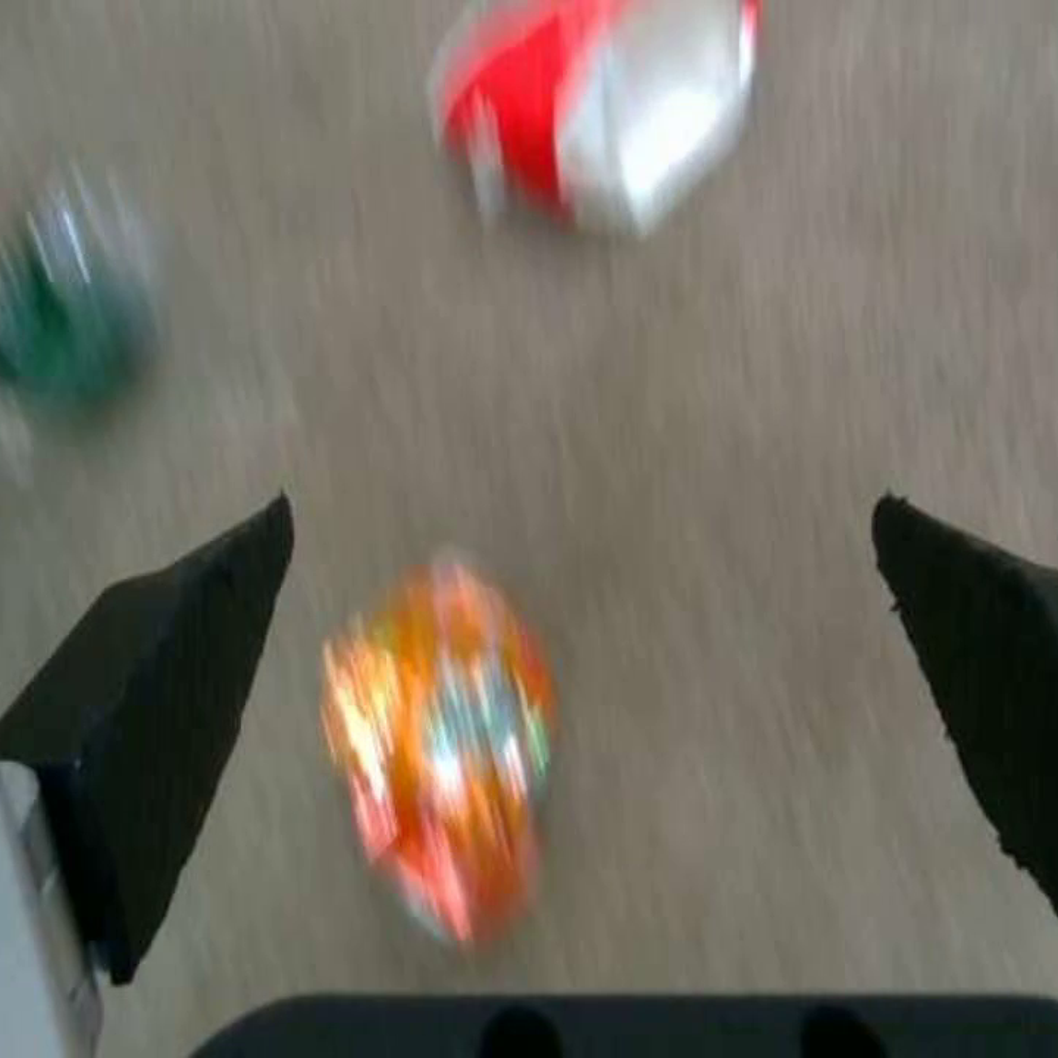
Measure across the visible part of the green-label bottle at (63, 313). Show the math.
Physical span ≈ 11.4 cm
Endpoints: (8, 389), (138, 211)
Span in the image = √((138 − 8)² + (389 − 211)²) = 220 px
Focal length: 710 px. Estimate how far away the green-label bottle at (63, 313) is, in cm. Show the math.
Distance from the camera = focal length × physical span / span in the image = 710 × 11.4 / 220 = 36.8 cm
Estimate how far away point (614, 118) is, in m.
0.325
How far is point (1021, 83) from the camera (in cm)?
31.9
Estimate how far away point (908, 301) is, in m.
0.305
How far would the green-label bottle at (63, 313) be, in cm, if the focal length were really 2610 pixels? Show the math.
Distance from the camera = focal length × physical span / span in the image = 2610 × 11.4 / 220 = 135.2 cm
